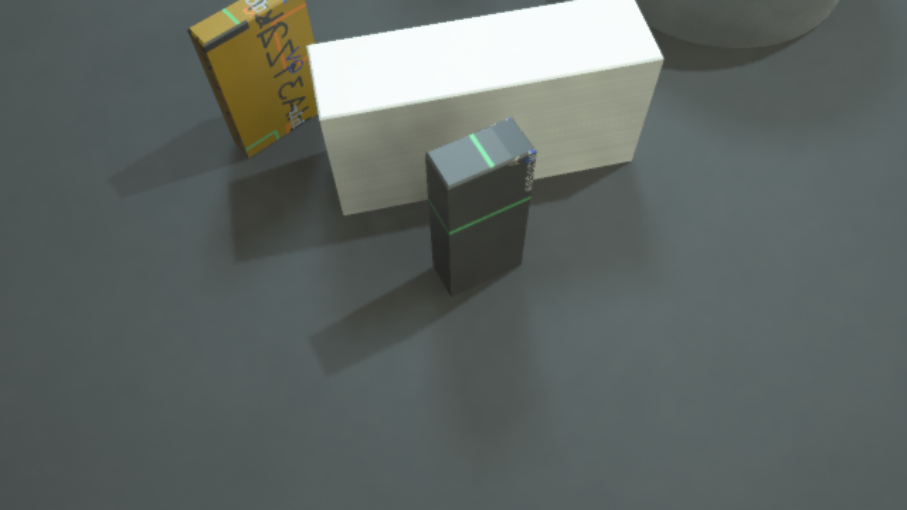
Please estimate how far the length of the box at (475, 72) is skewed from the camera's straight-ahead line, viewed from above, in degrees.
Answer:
79 degrees
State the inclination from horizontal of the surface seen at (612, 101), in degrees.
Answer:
90 degrees
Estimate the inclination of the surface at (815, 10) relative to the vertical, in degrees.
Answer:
4 degrees
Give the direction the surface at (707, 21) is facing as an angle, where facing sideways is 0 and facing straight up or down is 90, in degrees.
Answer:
4 degrees
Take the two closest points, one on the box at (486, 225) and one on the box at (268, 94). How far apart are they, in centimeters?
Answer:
9.6 centimeters
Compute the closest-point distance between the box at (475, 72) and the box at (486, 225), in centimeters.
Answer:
2.4 centimeters
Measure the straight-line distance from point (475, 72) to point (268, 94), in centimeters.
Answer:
9.5 centimeters
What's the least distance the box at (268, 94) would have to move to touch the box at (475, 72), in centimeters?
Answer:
2.0 centimeters
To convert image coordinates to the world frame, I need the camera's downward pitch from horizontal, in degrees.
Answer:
60 degrees
